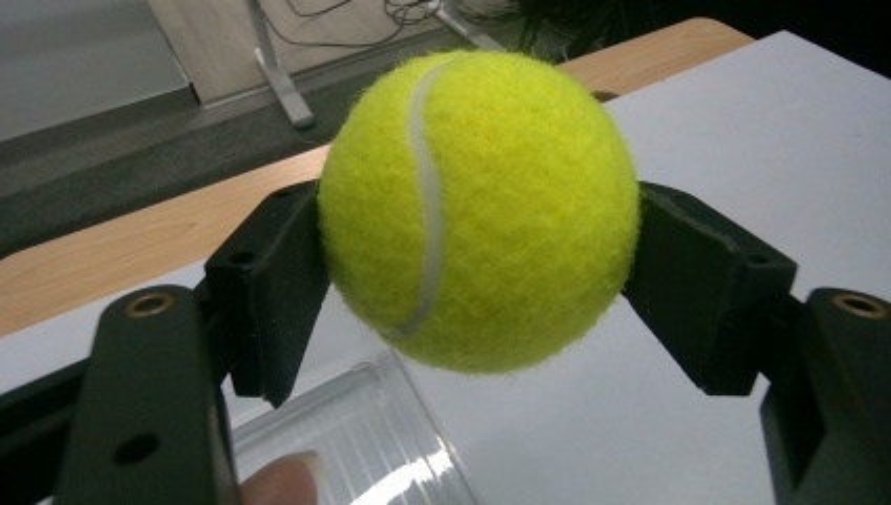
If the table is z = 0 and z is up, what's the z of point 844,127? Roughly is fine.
It's 0 centimeters up.
